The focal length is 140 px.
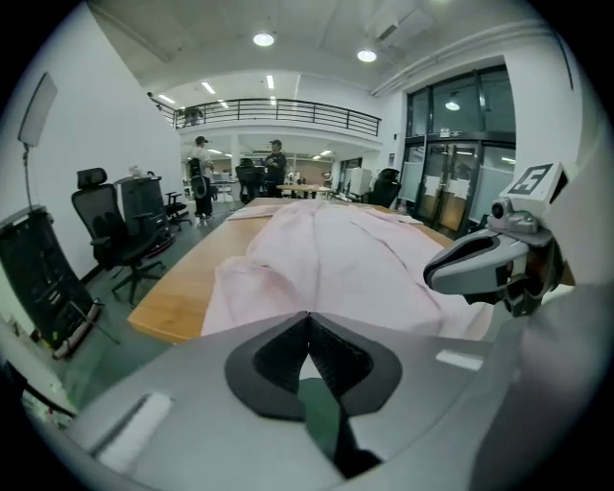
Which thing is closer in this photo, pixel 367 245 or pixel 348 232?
pixel 367 245

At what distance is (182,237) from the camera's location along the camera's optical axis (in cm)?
201.7

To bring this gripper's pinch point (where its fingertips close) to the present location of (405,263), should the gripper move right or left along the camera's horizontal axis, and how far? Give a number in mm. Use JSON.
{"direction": "right", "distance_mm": 223}

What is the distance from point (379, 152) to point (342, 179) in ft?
7.08

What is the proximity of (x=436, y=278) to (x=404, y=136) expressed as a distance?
6.01 metres

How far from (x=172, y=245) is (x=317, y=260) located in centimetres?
247.2

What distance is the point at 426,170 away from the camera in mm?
3228

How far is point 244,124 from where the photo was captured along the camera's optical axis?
3.75 meters

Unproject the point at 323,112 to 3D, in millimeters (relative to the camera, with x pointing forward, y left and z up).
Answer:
(4127, -676, 4672)

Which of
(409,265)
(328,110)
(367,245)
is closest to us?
(409,265)

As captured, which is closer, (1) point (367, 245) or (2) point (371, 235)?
(1) point (367, 245)

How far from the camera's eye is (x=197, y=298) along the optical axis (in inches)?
7.01

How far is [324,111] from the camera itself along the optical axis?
4.11m

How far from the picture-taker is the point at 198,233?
7.310 ft

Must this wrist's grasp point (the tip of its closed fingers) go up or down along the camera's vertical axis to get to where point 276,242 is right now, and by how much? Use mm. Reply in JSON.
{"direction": "up", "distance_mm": 55}

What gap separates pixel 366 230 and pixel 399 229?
175mm

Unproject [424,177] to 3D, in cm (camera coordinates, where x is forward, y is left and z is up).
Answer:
(334.3, -352.7, 192.2)

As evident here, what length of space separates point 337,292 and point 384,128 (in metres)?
6.70

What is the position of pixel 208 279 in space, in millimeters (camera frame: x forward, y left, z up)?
(219, 166, -63)

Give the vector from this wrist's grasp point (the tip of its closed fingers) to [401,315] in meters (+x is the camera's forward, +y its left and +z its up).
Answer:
(0.063, -0.131, -0.052)

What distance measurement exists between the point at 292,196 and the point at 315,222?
2340 millimetres

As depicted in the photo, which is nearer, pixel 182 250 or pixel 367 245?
pixel 367 245

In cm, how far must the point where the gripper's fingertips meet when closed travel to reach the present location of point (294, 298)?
9.5

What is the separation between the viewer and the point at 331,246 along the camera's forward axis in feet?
1.14

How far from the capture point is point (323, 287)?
22.3 centimetres

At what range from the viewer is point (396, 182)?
1554mm

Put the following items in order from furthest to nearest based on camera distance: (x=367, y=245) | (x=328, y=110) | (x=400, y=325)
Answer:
(x=328, y=110) → (x=367, y=245) → (x=400, y=325)
